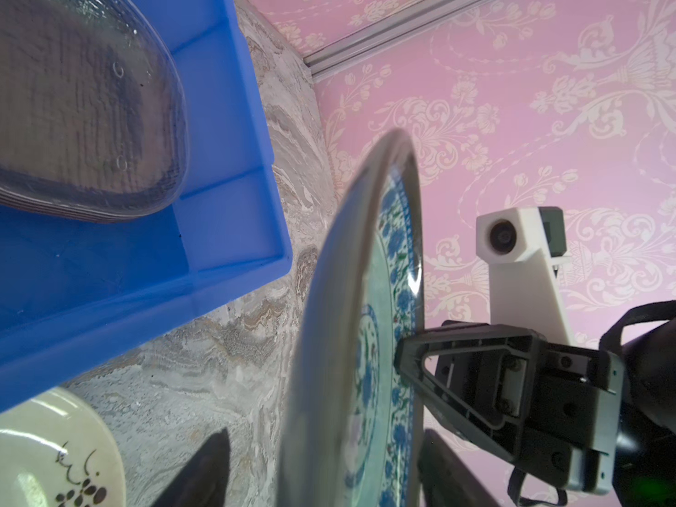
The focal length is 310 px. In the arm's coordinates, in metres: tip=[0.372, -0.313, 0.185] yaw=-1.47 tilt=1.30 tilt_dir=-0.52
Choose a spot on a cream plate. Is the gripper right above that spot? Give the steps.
Cream plate: pixel (21, 484)
Spot straight below the gripper: (35, 436)
Offset right in the image ≈ 0.001 m
Offset up in the image ≈ -0.020 m
Image right, in the arm's axes = (cos(yaw), sin(yaw)) = (cos(-1.47), sin(-1.47)) = (0.101, -0.995)
Image up, in the arm's axes = (-sin(yaw), cos(yaw)) = (0.995, 0.101)
Move = offset right · image right + offset up · image up = 0.001 · (0.101, -0.995) + (-0.020) · (0.995, 0.101) = (-0.020, -0.003) m
Target = tip + move = (0.372, -0.313) + (-0.020, -0.003) = (0.352, -0.316) m
Length of the move = √((-0.020)² + (-0.003)²) = 0.02022 m
Lined up (within 0.02 m)? 0.02022 ≥ 0.02, so no
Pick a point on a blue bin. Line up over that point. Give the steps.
Blue bin: pixel (24, 296)
Spot straight below the gripper: (35, 436)
Offset right in the image ≈ -0.027 m
Offset up in the image ≈ 0.063 m
Image right, in the arm's axes = (cos(yaw), sin(yaw)) = (cos(-1.47), sin(-1.47)) = (0.101, -0.995)
Image up, in the arm's axes = (-sin(yaw), cos(yaw)) = (0.995, 0.101)
Move = offset right · image right + offset up · image up = -0.027 · (0.101, -0.995) + 0.063 · (0.995, 0.101) = (0.060, 0.033) m
Target = tip + move = (0.372, -0.313) + (0.060, 0.033) = (0.432, -0.280) m
Length of the move = √(0.060² + 0.033²) = 0.068 m
Lined up to begin with (within 0.02 m)? 0.068 ≥ 0.02, so no
